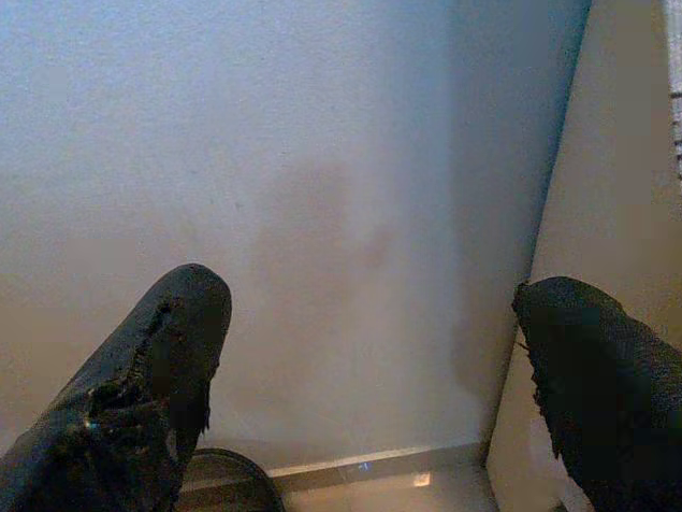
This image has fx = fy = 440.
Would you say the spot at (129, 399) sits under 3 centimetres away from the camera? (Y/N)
N
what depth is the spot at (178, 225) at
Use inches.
It's roughly 13.8 inches from the lens.
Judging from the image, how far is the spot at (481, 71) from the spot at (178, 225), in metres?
About 0.252 metres, straight-line.
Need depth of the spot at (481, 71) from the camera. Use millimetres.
The depth is 283 millimetres.
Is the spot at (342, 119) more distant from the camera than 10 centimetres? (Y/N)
Y
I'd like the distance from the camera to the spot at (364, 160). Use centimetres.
Close to 32.4 centimetres.
